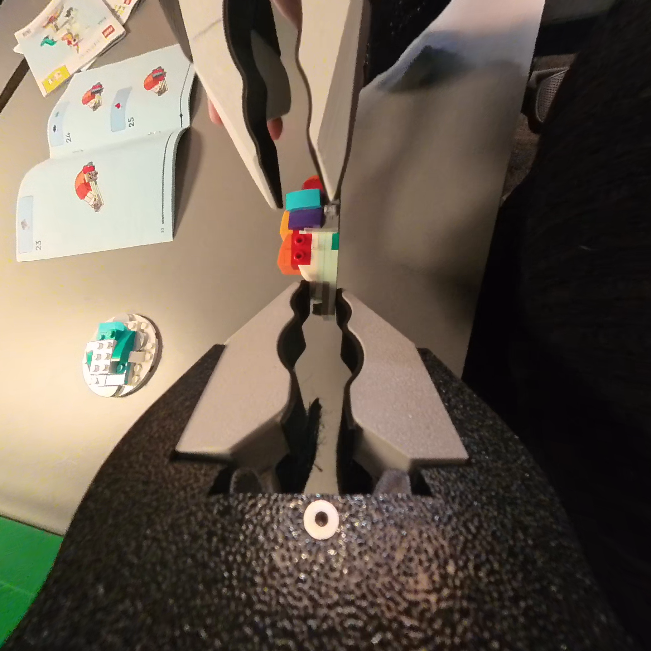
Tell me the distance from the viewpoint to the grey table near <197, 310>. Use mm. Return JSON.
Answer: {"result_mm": 218}
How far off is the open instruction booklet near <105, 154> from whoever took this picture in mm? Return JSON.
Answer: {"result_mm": 266}
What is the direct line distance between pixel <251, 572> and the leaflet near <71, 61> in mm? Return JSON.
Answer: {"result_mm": 558}
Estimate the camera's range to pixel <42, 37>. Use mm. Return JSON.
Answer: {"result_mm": 368}
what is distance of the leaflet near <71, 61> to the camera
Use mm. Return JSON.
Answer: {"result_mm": 340}
